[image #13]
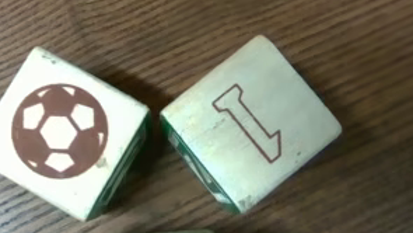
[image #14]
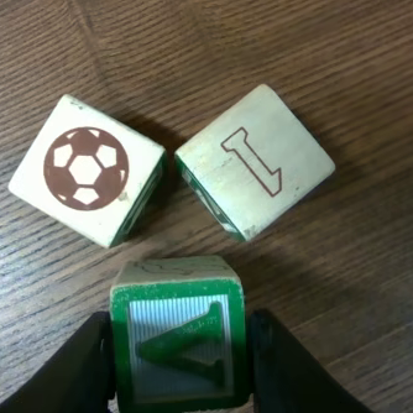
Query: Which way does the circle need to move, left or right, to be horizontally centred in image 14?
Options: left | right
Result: right
